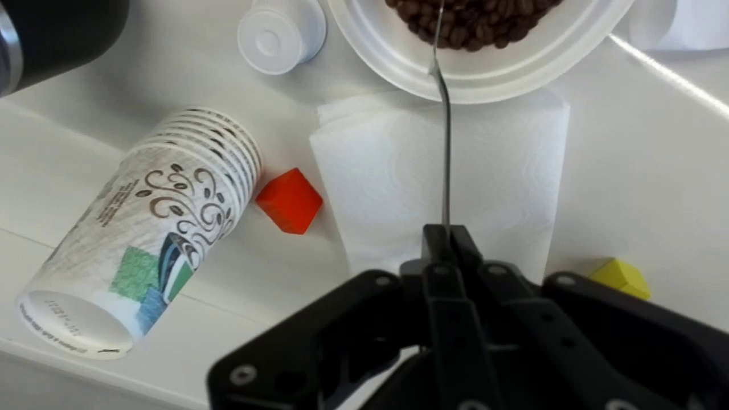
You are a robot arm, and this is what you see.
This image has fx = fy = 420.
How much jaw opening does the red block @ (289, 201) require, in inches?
About 1.9in across.

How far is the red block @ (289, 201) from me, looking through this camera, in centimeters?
33.7cm or so.

